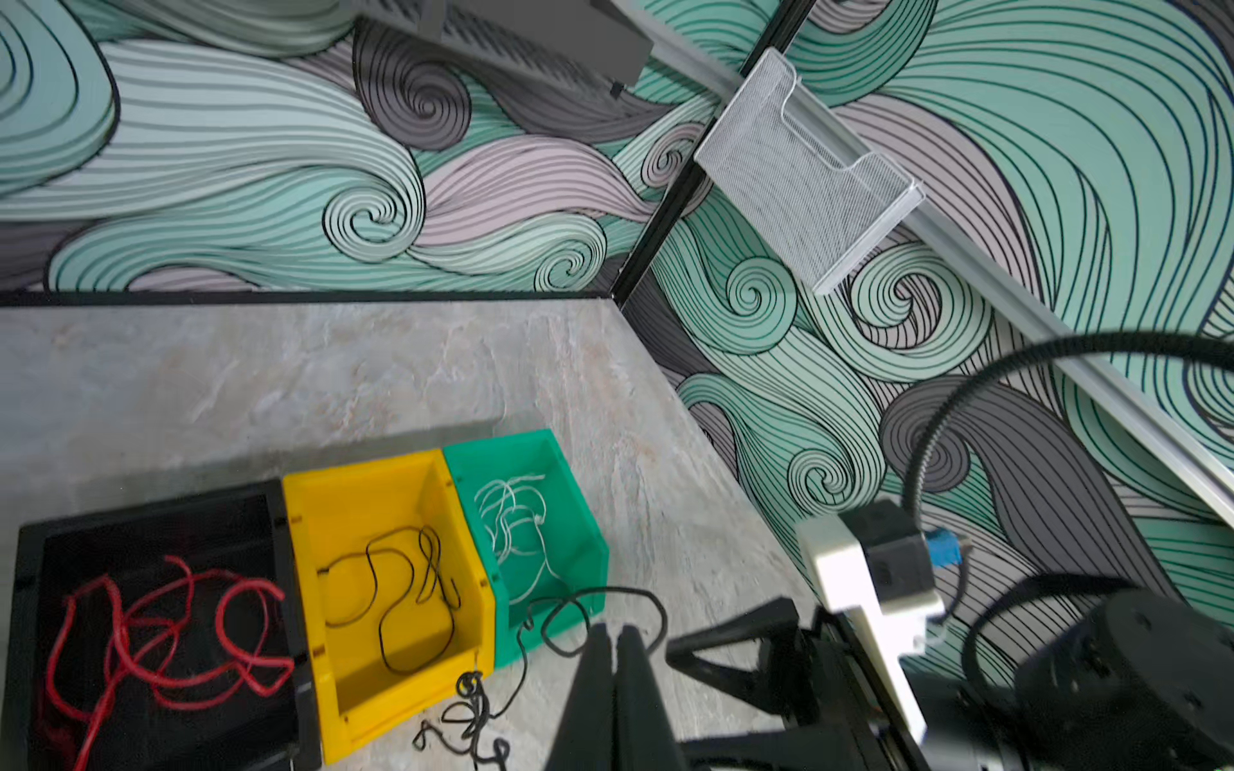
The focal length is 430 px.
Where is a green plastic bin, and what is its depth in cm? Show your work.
Pixel: (482, 461)
Endpoints: (479, 555), (598, 527)
Apparent size = √((598 − 479)² + (555 − 527)²) = 122 px
Actual size ≈ 11.8 cm
Depth = focal length × actual size / apparent size = 430 × 11.8 / 122 = 41.6 cm
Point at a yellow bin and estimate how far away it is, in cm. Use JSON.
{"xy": [349, 504], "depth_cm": 37.3}
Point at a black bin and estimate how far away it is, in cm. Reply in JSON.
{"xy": [225, 528], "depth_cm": 32.1}
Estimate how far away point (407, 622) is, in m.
0.375
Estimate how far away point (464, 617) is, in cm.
37.0
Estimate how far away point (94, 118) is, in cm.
35.5
